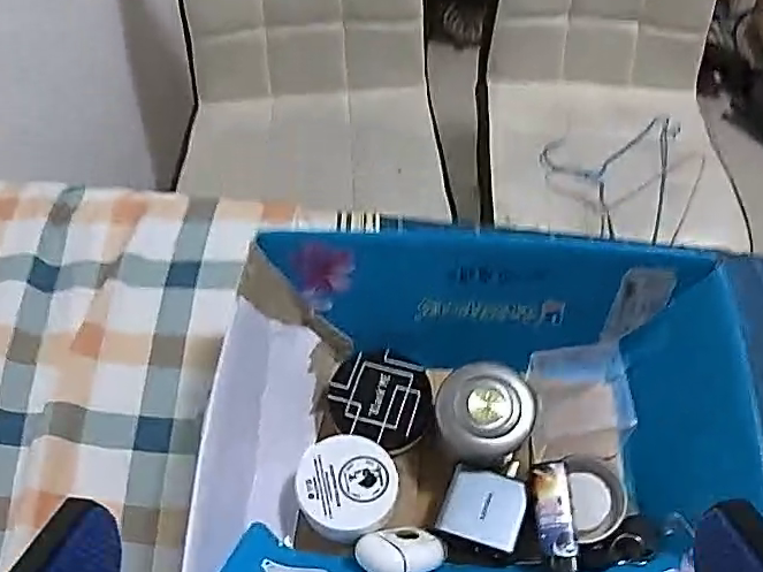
position of the dark tube wrt camera, x right, y up, z backward, units millimetres? Answer: (96, -137, -426)
Roughly where is the white jar relative to the camera, in millimetres? Use x right, y up, z backward for the axes and give x, y, z. Answer: (-34, -115, -438)
